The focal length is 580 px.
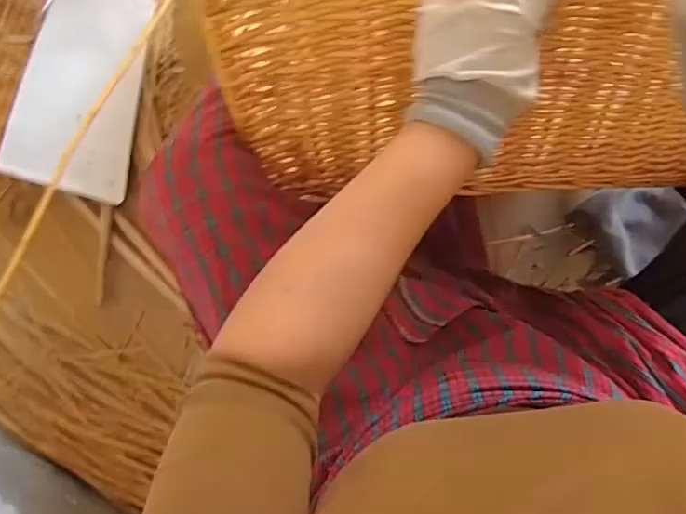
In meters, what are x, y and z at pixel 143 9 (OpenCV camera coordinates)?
(-0.353, -0.397, 0.855)

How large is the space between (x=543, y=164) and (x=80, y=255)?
28.38 inches

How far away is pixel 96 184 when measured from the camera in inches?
34.59

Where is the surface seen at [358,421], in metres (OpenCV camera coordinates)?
(0.010, 0.149, 0.510)

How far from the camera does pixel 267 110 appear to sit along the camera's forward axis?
508 mm

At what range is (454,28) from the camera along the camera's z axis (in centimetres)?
34.8

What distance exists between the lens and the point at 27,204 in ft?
2.822

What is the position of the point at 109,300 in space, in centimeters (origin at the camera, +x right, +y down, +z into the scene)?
(-38.8, 7.3, 88.9)

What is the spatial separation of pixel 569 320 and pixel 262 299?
1.281 ft

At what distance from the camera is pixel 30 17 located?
865 mm

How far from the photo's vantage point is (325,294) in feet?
1.148

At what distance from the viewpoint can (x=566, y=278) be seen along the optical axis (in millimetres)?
889

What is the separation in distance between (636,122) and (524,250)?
0.377 meters

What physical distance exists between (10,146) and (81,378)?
0.397 m

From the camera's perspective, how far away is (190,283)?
484 mm

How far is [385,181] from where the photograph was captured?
1.165 ft

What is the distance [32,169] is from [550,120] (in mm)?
787
